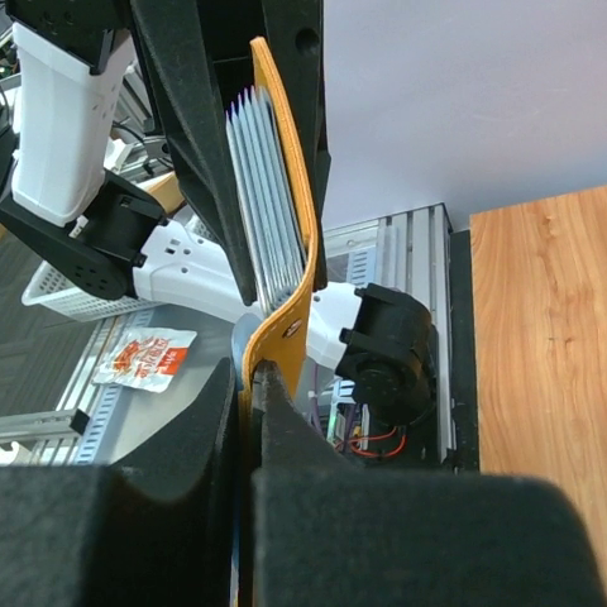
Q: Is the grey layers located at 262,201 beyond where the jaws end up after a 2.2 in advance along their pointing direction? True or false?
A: False
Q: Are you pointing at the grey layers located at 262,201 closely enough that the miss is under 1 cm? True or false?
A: False
